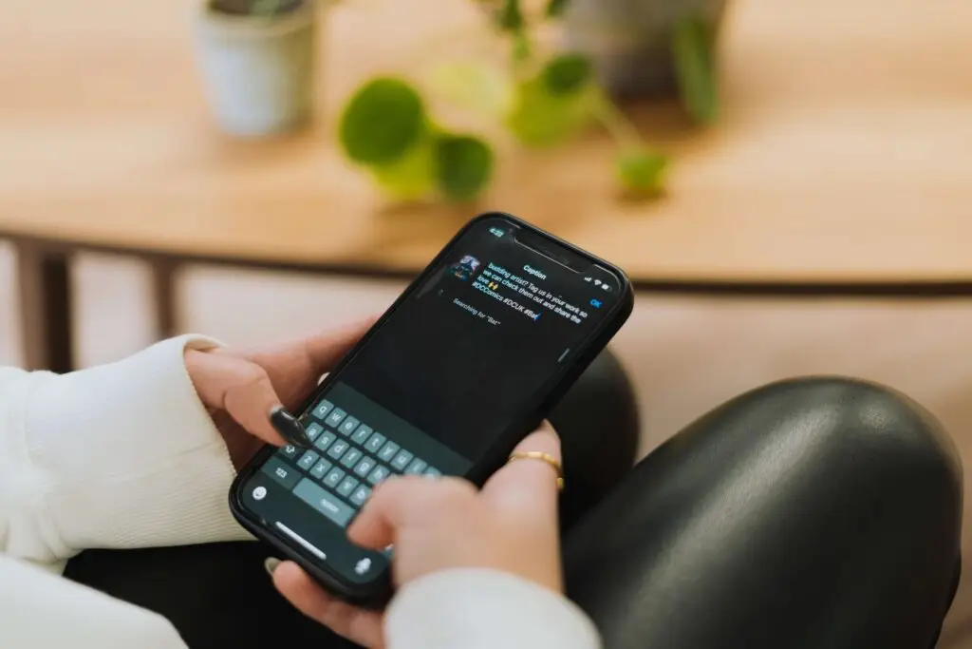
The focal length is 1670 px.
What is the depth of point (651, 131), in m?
0.66
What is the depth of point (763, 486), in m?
0.47
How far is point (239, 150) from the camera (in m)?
0.65
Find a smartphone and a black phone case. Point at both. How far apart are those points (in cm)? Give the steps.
Smartphone: pixel (434, 391), depth: about 51.0 cm
Black phone case: pixel (486, 463), depth: about 48.8 cm
Difference in the image plane: about 2.6 cm
Depth difference = 51.0 - 48.8 = 2.2 cm
Distance = sqrt(difference in the image plane^2 + depth difference^2) = sqrt(2.6^2 + 2.2^2) = 3.4 cm
